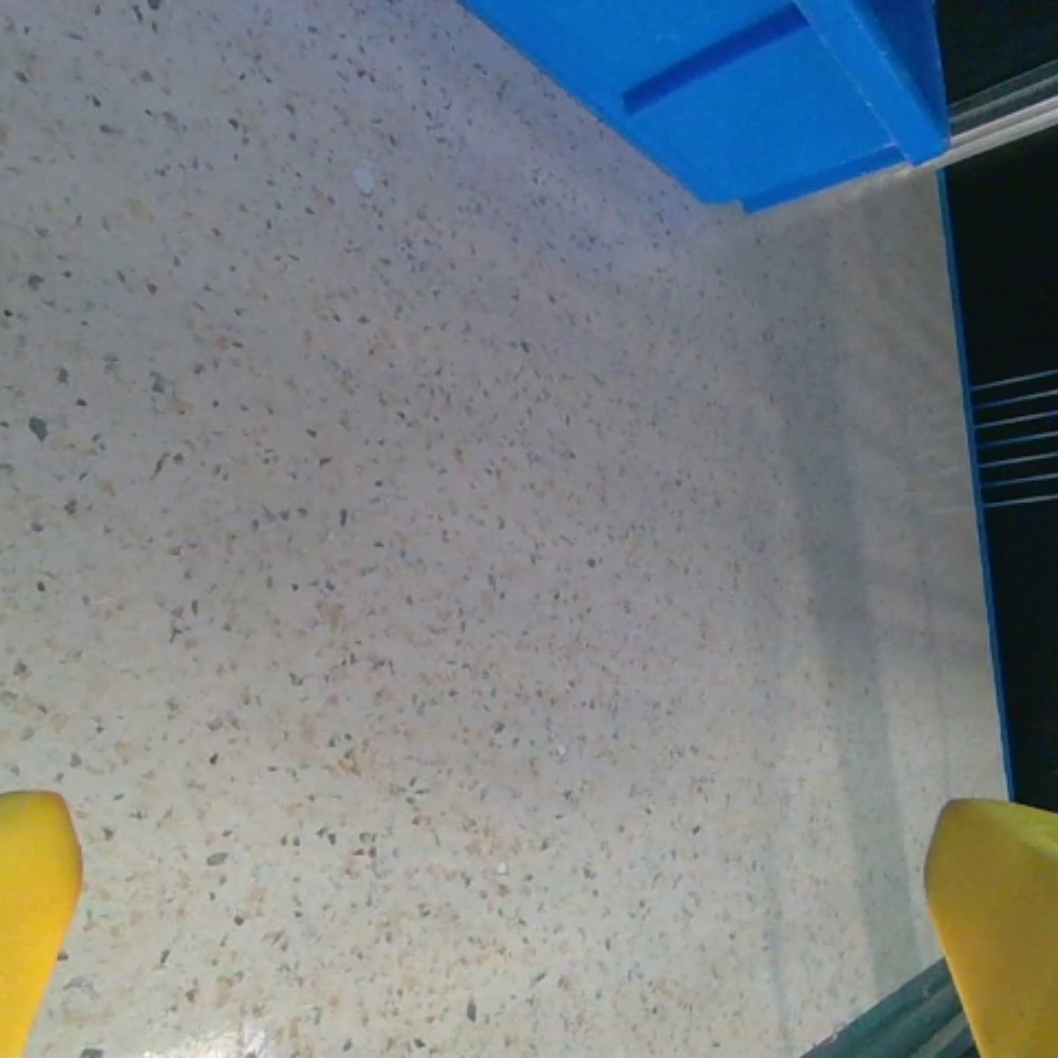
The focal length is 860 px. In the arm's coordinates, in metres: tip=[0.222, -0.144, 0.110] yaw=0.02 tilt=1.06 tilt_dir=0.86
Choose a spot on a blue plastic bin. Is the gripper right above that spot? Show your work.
Blue plastic bin: at (763, 100)
Where the gripper would land: (85, 795)
Error right in the picture ≈ 0.190 m
Error up in the picture ≈ 0.235 m
Picture right, in the arm's axes = (cos(yaw), sin(yaw)) = (cos(0.02), sin(0.02)) = (1.000, 0.020)
Picture up, in the arm's axes = (-sin(yaw), cos(yaw)) = (-0.020, 1.000)
Move = error right * picture right + error up * picture up = 0.190 * (1.000, 0.020) + 0.235 * (-0.020, 1.000) = (0.185, 0.239) m
Goal = tip + move = (0.222, -0.144) + (0.185, 0.239) = (0.407, 0.095) m
Distance to move = sqrt(0.185^2 + 0.239^2) = 0.302 m
Lined up (within 0.02 m)? 0.302 >= 0.02, so no
